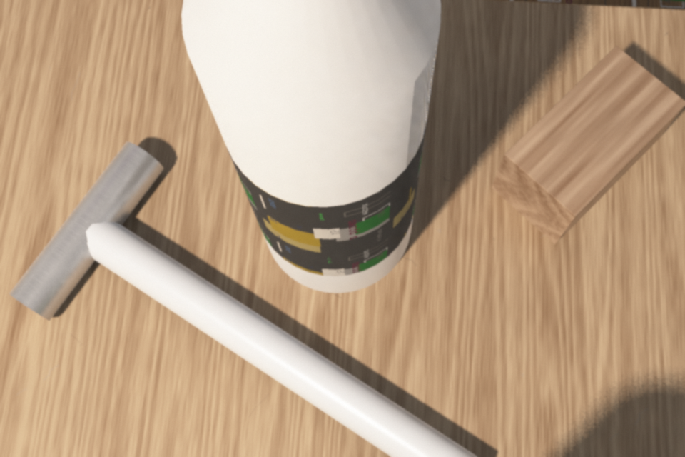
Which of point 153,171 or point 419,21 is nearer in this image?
point 419,21

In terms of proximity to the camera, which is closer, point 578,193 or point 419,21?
point 419,21

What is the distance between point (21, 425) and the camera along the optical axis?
48.2cm

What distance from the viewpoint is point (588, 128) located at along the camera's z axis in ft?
1.533

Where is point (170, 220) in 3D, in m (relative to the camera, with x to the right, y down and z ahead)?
(-0.103, -0.005, 0.516)

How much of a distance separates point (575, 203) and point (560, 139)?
37 mm

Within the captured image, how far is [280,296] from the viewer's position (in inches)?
19.67

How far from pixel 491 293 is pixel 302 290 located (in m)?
0.109

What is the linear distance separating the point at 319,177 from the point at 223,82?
2.32 inches

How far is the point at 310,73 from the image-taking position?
262 mm

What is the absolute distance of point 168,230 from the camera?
0.514 m

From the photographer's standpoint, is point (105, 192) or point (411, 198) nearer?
point (411, 198)

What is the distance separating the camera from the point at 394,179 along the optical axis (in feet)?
1.159

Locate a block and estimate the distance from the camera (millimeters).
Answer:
[586, 143], 465 millimeters

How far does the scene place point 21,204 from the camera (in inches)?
20.57

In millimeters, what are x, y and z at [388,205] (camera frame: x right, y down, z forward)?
(20, -10, 379)

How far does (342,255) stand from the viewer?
423 mm

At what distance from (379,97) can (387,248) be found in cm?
17.8
